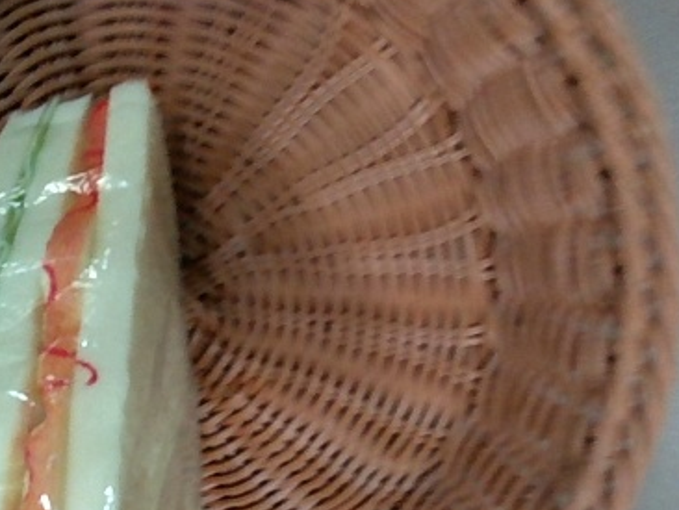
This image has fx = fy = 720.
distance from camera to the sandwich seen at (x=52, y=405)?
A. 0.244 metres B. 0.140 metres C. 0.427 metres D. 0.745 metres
B.
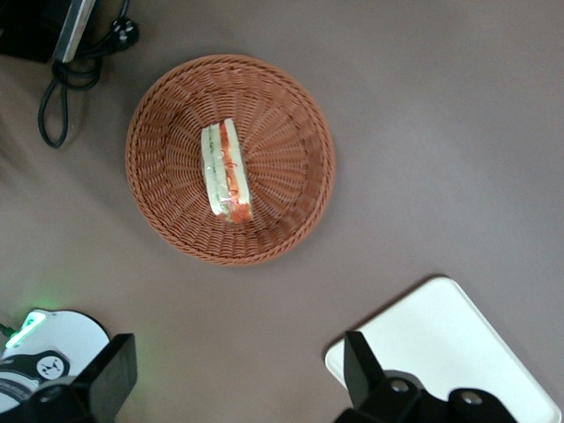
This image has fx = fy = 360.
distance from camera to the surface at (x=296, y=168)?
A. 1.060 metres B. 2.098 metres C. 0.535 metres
C.
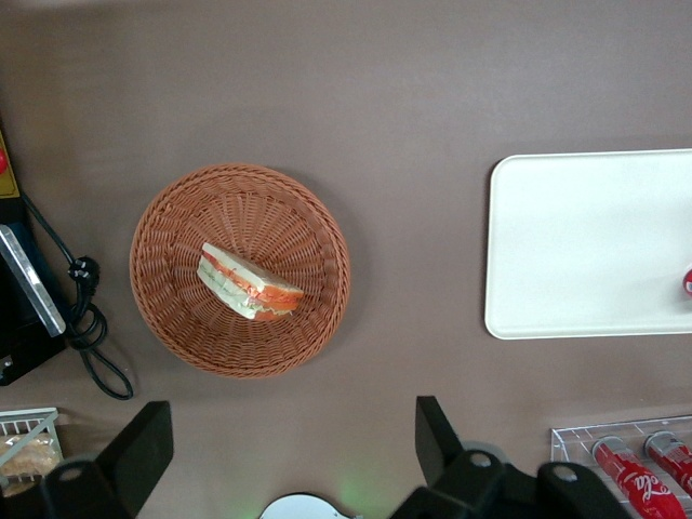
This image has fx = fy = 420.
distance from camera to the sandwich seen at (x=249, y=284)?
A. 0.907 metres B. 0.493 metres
B.
